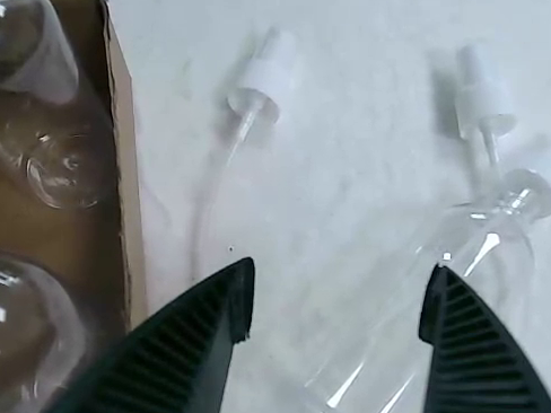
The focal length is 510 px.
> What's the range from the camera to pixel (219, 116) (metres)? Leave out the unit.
0.245
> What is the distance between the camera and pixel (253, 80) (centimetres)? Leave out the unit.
23.3
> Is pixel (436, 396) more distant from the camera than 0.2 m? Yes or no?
no
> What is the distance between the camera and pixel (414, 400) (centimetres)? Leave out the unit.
19.6
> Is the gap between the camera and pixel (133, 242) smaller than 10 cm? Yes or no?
no
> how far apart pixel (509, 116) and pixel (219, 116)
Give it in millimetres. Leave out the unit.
134
